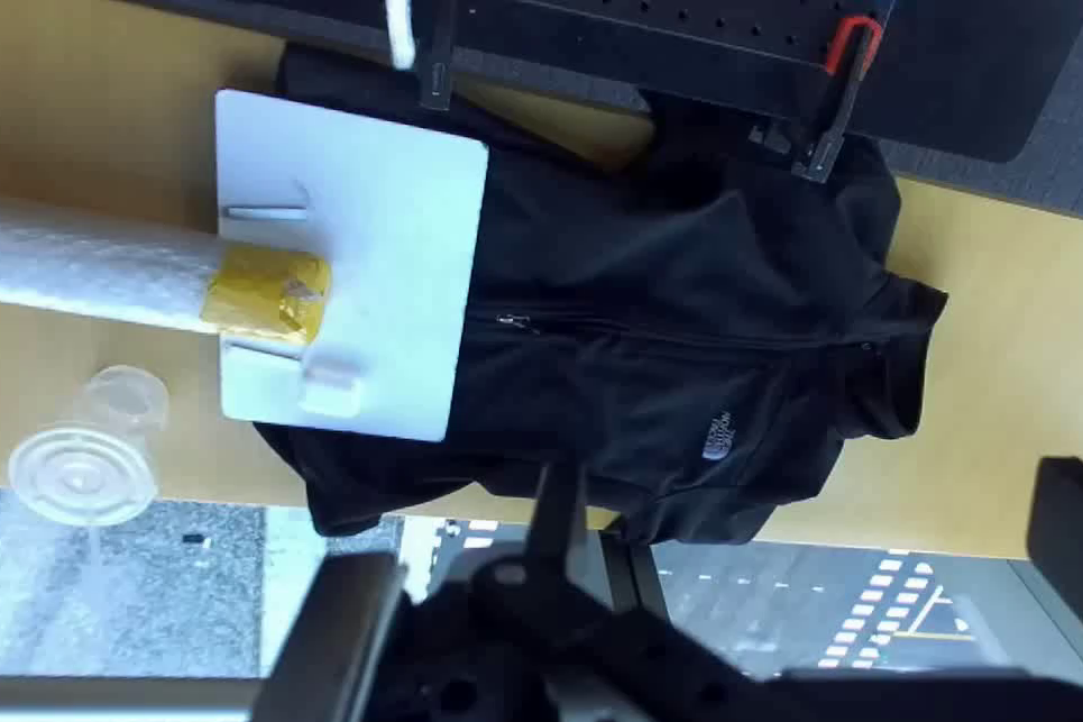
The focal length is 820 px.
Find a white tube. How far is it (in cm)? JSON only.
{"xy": [39, 256], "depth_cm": 59.5}
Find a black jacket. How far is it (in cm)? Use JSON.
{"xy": [697, 335], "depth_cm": 77.8}
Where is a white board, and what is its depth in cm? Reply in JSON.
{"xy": [383, 177], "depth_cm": 65.1}
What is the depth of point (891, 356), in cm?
80.6
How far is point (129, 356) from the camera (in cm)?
71.2
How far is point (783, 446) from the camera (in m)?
0.84
